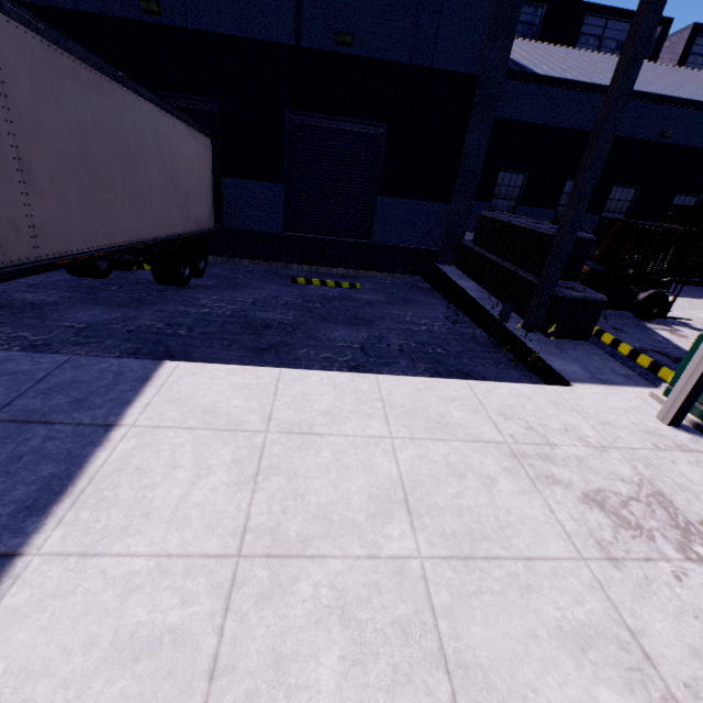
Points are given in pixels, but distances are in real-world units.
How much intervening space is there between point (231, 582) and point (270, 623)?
36cm

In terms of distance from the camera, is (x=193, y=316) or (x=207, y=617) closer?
(x=207, y=617)

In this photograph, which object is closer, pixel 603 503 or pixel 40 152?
pixel 603 503

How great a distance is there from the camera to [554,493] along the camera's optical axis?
3.16 meters

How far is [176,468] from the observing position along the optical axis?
2941mm

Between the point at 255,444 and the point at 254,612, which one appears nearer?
the point at 254,612

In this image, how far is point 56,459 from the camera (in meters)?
2.88

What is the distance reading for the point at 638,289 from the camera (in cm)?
885

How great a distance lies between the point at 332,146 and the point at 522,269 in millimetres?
6979

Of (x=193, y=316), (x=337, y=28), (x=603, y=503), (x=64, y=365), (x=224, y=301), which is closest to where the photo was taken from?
(x=603, y=503)

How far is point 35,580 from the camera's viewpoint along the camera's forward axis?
209 cm

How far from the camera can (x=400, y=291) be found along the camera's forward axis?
11.6 m

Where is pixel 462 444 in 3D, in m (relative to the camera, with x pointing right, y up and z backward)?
(1.15, -0.96, -3.62)

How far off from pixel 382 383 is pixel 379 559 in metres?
2.31

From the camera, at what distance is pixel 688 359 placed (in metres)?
4.58

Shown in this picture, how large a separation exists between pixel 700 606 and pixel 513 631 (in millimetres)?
1419

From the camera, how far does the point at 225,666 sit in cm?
184

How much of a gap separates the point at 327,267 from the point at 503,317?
789cm

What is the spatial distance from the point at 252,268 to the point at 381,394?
31.8ft

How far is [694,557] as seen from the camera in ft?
8.99

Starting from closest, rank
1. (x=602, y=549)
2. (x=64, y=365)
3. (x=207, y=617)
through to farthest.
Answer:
1. (x=207, y=617)
2. (x=602, y=549)
3. (x=64, y=365)

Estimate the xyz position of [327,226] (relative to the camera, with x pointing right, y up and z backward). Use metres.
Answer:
(-0.81, 4.29, -12.09)

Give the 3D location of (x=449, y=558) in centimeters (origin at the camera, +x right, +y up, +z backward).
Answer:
(70, -148, -251)
